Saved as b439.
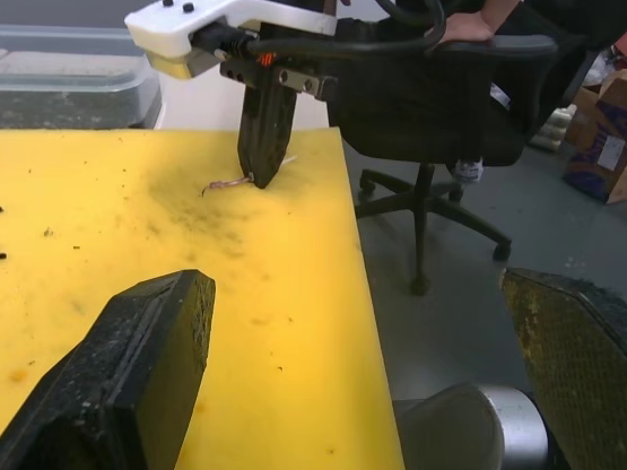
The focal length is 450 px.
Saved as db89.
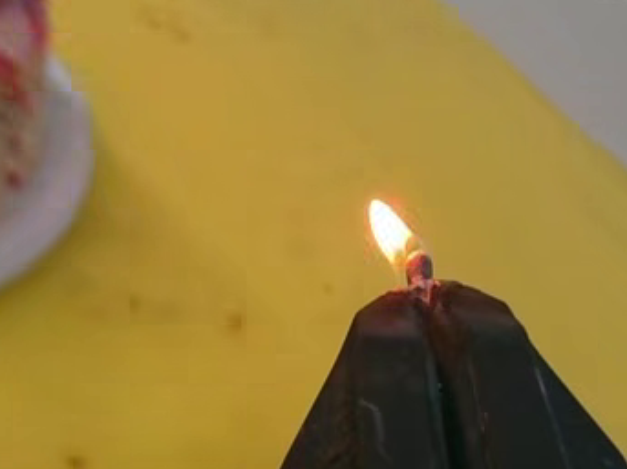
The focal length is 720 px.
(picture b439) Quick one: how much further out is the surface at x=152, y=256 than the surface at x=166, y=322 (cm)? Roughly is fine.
About 16cm
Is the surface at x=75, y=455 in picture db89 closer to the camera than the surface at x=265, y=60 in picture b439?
Yes
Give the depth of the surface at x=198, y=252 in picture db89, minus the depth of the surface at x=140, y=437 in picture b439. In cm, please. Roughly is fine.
16cm
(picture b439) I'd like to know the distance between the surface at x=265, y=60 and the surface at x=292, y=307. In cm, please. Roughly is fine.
About 13cm
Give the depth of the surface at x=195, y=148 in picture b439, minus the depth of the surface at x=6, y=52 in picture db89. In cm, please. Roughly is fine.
16cm
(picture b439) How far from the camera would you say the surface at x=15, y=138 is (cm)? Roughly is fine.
About 31cm
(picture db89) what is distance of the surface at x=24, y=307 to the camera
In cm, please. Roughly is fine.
About 20cm
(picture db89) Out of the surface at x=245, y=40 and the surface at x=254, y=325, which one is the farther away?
The surface at x=245, y=40
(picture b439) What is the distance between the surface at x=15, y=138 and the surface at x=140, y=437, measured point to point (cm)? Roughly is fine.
About 33cm
